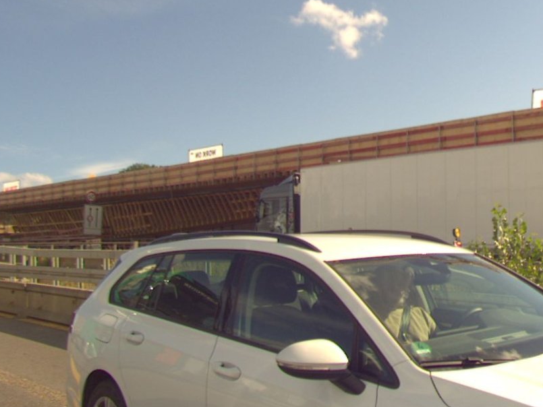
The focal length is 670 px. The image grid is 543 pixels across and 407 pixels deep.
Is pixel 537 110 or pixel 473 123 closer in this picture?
pixel 537 110

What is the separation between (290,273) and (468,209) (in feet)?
58.9

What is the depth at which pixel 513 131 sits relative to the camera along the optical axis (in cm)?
2520

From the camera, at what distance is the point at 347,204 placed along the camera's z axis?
24.5 m

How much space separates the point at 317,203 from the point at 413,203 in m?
5.70

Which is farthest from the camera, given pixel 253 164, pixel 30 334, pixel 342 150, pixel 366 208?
pixel 253 164

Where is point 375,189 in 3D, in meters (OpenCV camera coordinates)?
(3.68, -0.47, 23.47)

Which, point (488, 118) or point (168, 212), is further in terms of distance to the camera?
point (168, 212)

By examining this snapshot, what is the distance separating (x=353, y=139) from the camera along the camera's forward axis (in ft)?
106

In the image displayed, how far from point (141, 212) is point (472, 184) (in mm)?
34472

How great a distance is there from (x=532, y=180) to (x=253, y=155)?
21.5m

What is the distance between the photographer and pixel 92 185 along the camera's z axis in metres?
52.1

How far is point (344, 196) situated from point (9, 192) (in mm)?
46228

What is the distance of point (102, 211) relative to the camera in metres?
48.2

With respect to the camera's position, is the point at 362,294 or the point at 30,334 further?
the point at 30,334

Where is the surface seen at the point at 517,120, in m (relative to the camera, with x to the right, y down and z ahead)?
(9.58, -3.21, 25.17)

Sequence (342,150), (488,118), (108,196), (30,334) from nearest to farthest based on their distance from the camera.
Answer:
(30,334)
(488,118)
(342,150)
(108,196)

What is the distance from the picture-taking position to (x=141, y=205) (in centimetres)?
5079

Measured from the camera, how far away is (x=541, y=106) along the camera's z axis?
24538mm

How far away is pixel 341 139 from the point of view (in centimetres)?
3257

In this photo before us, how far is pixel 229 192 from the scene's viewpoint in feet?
138

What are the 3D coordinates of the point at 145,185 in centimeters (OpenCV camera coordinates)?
(-798, -113, 4655)

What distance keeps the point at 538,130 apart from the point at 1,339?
20.3m
